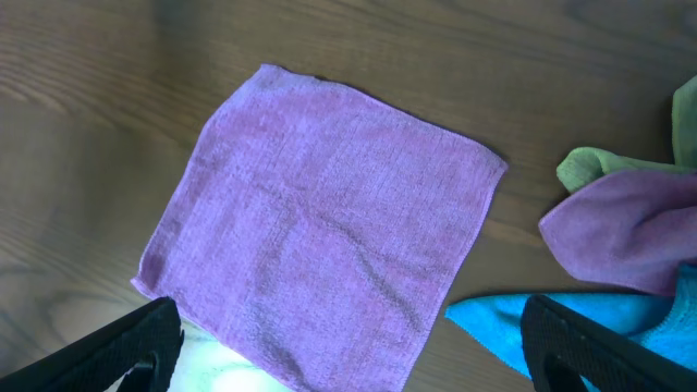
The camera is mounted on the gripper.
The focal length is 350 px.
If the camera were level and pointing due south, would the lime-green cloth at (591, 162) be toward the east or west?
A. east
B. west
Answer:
B
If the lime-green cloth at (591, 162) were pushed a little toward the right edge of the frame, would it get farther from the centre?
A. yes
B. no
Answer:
A
